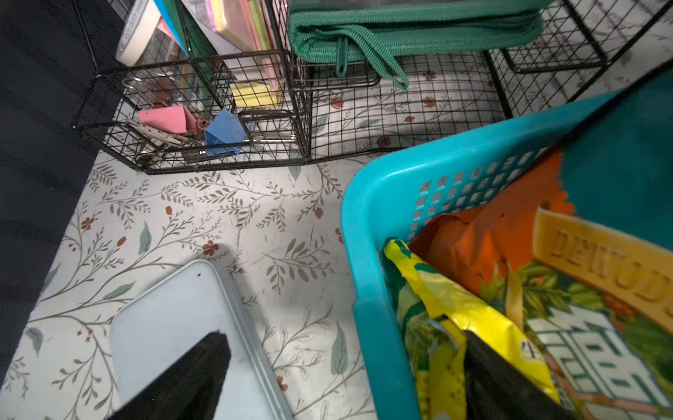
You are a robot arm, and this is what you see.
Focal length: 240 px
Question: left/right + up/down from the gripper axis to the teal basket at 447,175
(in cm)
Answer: Right 6.4 cm; up 4.3 cm

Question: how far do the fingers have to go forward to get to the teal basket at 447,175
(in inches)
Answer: 2.6 in

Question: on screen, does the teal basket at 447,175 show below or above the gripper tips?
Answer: Above

